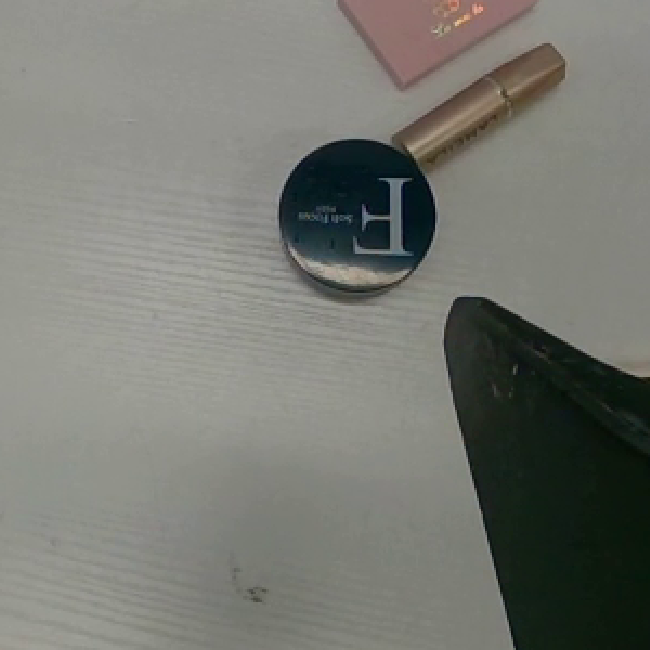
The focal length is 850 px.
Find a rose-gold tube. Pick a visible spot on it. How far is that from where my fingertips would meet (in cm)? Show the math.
Where the fingertips would meet: pixel (195, 311), depth ~ 14.9 cm
Rose-gold tube: pixel (432, 137), depth ~ 35.3 cm
Ahead = object depth - fingertip depth = 35.3 - 14.9 = 20.4 cm
Right of the fingertips ~ 9.1 cm
Down from the fingertips ~ -4.9 cm
Straight-line distance = sqrt(ahead**2 + right**2 + down**2) = sqrt(20.4**2 + 9.1**2 + (-4.9)**2) = 22.9 cm
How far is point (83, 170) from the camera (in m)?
0.376
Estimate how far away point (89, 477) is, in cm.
34.8
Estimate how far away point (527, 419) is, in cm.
11.2
